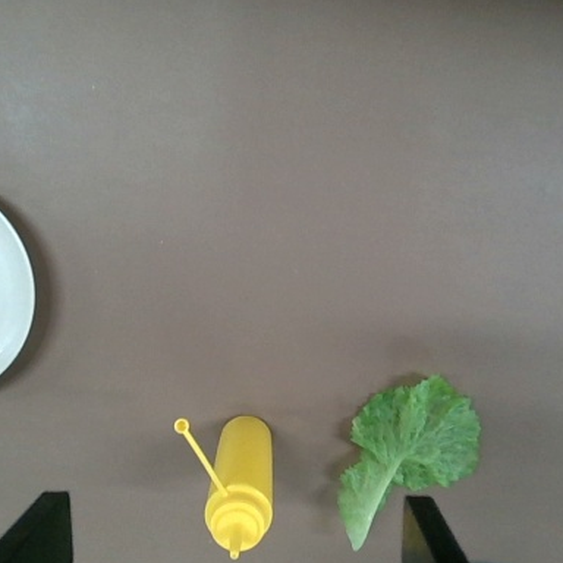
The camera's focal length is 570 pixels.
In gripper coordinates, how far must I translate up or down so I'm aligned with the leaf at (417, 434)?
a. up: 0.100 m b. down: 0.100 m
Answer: b
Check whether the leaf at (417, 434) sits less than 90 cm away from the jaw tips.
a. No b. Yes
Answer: b
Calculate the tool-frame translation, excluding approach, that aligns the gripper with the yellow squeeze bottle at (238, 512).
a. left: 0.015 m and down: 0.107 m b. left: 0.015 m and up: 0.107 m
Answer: a
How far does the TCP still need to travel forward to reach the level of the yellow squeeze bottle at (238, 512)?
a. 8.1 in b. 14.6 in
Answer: a
